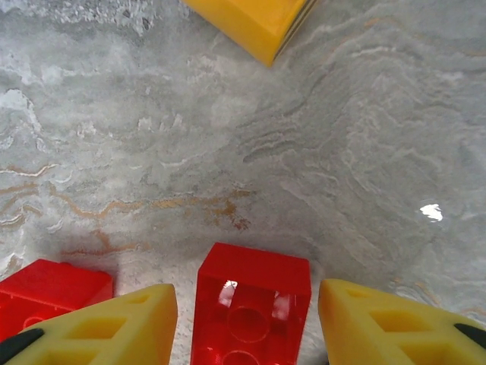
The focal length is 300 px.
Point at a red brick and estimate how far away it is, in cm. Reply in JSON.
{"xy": [253, 300], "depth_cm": 8.4}
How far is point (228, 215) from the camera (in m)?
0.101
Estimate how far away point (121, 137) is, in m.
0.101
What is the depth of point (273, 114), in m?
0.090
